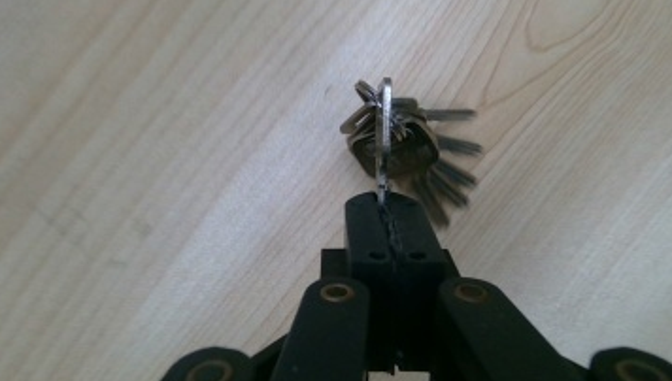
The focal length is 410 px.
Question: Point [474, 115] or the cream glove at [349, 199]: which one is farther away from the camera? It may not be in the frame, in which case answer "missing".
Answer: missing

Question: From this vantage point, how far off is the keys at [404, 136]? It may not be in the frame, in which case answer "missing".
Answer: Approx. 12.8 centimeters.

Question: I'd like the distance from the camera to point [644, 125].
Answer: Approx. 15.0 centimeters.

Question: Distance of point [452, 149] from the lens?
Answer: Approx. 15.1 centimeters.

